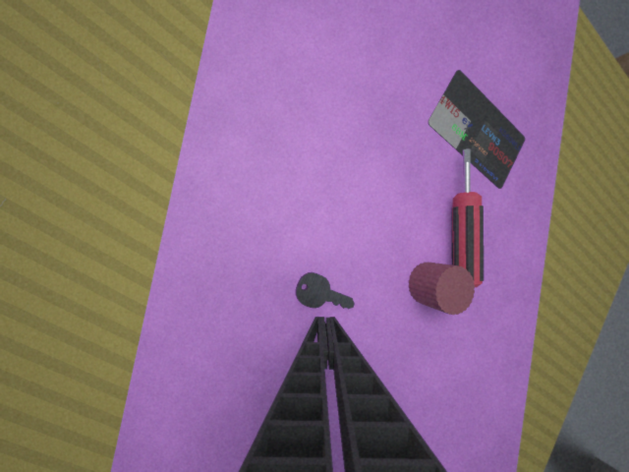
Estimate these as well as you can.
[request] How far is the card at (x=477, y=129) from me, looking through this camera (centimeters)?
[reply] 19.9 cm
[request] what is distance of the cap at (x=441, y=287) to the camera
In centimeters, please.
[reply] 15.7 cm
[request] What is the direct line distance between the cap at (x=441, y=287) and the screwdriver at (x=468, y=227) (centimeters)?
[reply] 5.0 cm
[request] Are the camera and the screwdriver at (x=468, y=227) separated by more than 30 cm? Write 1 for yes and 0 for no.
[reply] 0
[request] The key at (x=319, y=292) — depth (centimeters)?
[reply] 15.8 cm
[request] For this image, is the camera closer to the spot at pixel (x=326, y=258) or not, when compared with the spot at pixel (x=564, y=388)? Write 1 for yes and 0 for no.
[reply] 1
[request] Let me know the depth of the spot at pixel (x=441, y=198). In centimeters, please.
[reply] 19.0 cm
